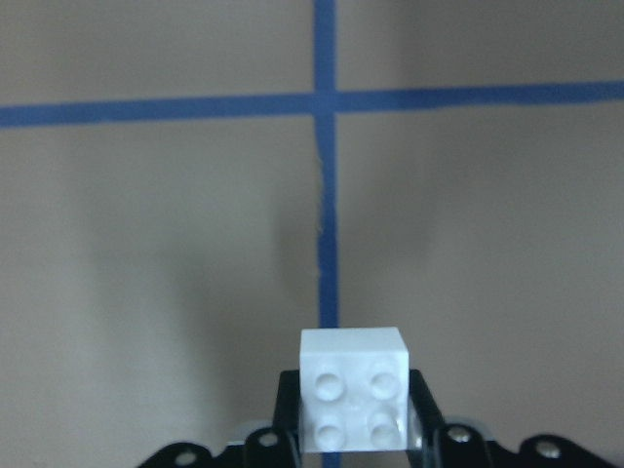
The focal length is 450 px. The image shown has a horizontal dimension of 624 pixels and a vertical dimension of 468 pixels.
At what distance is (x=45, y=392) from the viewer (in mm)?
225

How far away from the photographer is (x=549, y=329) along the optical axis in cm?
22.7

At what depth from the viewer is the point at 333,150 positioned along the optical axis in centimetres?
20.7

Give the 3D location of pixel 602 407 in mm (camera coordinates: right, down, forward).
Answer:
(151, 90, 236)

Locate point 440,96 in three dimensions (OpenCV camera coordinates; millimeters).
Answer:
(57, -63, 204)

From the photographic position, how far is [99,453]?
0.761ft

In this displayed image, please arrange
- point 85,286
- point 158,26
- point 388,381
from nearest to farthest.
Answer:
point 388,381, point 158,26, point 85,286

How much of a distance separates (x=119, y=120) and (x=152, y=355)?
0.370ft

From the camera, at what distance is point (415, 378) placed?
14.7 cm

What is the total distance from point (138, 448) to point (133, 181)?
0.14 metres

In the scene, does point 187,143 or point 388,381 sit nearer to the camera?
point 388,381

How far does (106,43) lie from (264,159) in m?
0.08

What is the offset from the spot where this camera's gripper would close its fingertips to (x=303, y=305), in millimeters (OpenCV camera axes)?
(-18, -23, 60)

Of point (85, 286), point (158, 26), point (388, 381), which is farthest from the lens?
point (85, 286)

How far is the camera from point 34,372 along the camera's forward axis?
0.732 ft

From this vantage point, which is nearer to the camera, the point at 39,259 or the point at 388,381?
the point at 388,381

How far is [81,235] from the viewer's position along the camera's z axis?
0.21 m

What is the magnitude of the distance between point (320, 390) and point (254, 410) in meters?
0.10

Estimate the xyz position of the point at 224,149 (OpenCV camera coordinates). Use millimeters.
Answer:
(-41, -39, 206)

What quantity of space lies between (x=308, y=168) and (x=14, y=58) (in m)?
0.14

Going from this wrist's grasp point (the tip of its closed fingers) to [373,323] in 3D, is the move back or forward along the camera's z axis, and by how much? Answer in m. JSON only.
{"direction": "forward", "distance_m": 0.063}

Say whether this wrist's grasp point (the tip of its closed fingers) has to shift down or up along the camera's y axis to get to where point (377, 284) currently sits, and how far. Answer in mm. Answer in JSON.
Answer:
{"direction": "up", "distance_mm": 34}

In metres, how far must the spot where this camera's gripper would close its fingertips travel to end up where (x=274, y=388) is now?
0.08

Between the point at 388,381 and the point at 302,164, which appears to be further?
the point at 302,164

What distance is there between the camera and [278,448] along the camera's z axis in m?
0.11

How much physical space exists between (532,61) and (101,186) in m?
0.20

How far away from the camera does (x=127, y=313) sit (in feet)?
0.72
